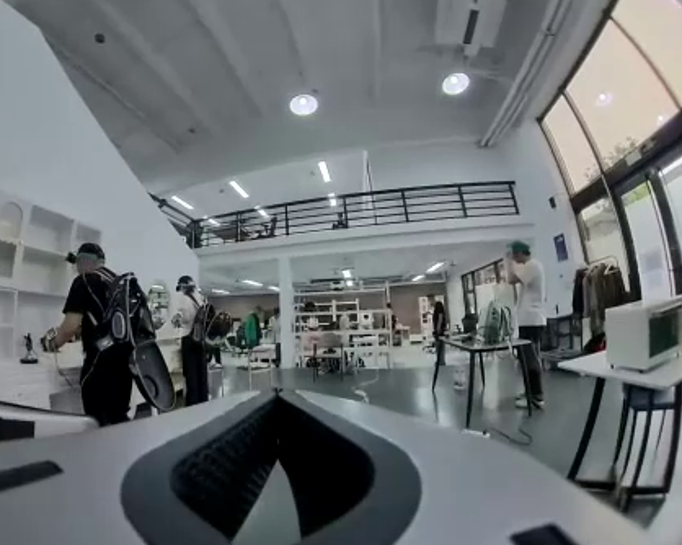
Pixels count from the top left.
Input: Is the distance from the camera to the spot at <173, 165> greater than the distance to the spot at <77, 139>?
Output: yep
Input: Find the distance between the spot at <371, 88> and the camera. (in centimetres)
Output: approximately 516 centimeters
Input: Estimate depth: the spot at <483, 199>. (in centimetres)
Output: approximately 529 centimeters
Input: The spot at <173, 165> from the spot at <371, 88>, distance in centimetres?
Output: approximately 597 centimeters
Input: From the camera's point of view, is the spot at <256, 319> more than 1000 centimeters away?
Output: nope
